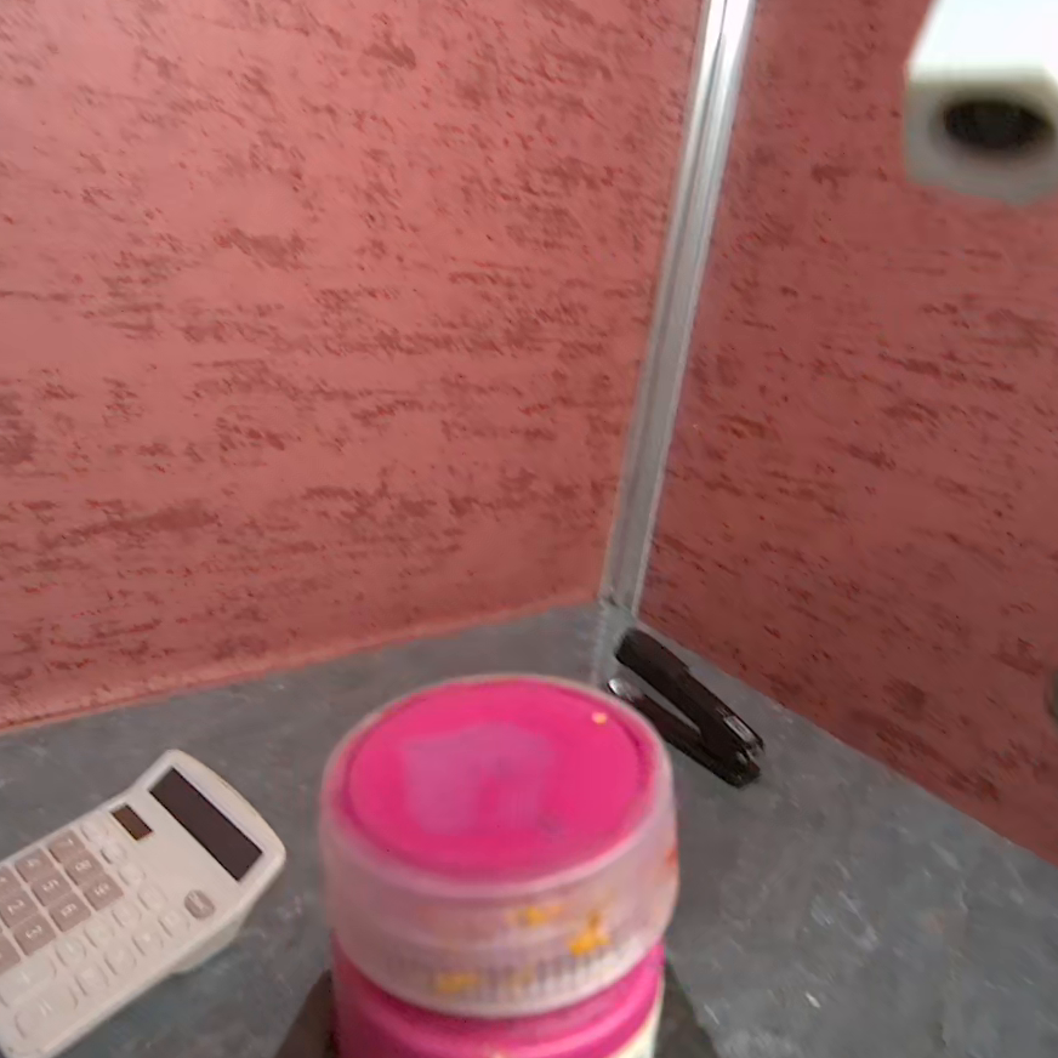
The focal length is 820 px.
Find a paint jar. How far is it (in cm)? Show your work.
Location: (494, 792)
Edges: (334, 976), (661, 949)
Span in pixels = sqrt((661 - 334)^2 + (976 - 949)^2) = 328 px
Real span ≈ 2.9 cm
Depth = focal length * real span / span in pixels = 820 * 2.9 / 328 = 7.2 cm
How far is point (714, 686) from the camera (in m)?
0.776
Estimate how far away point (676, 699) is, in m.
0.668
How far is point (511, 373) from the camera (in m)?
0.787
